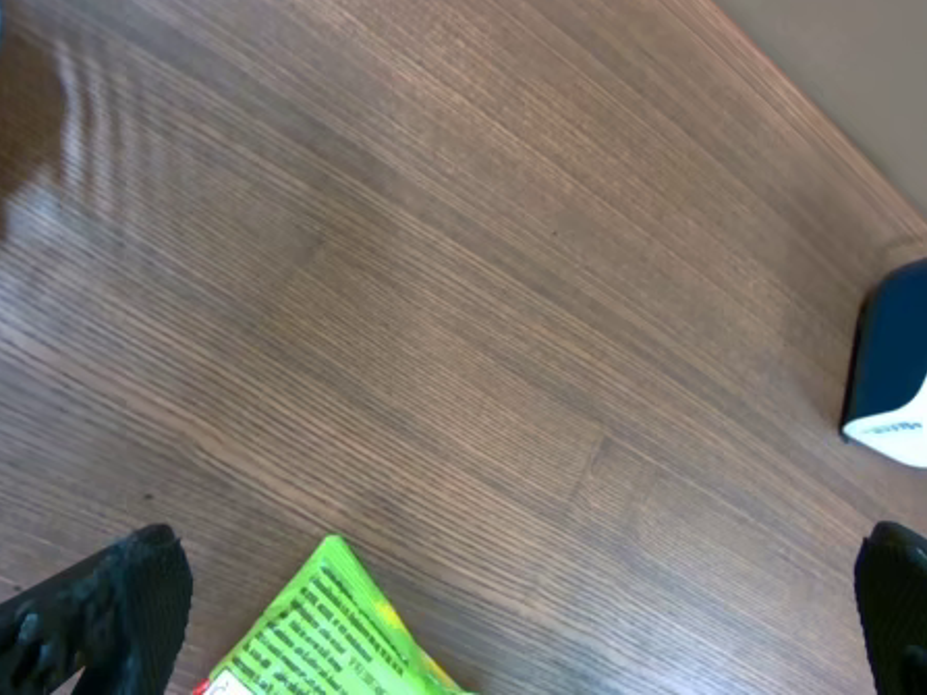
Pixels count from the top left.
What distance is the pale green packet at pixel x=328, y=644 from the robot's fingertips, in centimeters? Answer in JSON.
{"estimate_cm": 16.9}
